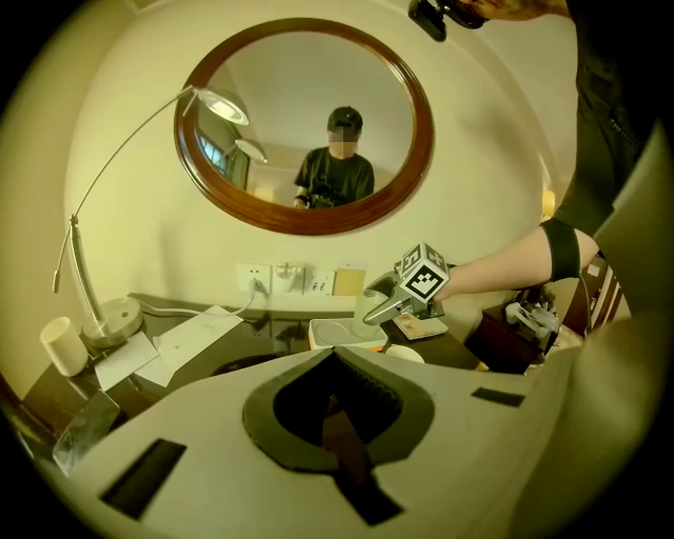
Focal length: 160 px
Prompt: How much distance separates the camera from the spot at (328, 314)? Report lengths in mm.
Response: 514 mm.

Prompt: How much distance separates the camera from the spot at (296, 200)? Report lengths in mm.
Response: 393 mm.

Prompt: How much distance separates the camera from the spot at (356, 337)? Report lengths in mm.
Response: 360 mm.

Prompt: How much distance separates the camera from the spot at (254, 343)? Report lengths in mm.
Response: 331 mm.

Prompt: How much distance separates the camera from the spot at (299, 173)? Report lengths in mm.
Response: 378 mm.

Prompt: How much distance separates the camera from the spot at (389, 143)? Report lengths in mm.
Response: 398 mm.

